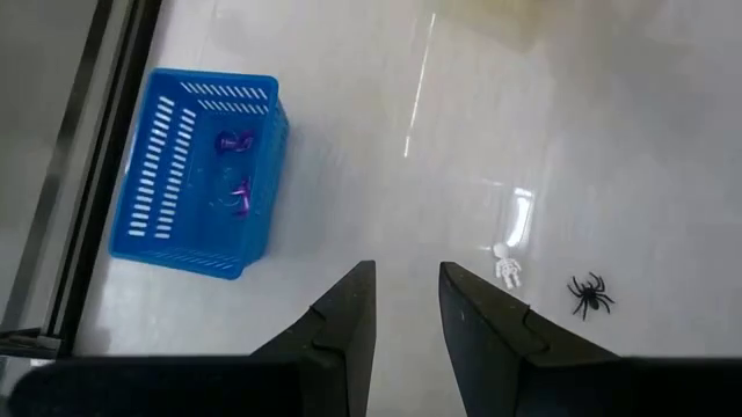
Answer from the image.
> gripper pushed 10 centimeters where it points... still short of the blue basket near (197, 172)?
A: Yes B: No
A
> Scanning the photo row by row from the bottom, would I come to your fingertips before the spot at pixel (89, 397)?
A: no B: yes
A
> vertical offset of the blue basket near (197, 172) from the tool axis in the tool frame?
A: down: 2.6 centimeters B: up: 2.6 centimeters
A
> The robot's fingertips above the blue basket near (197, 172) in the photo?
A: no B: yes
A
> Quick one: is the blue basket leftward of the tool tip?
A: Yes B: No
A
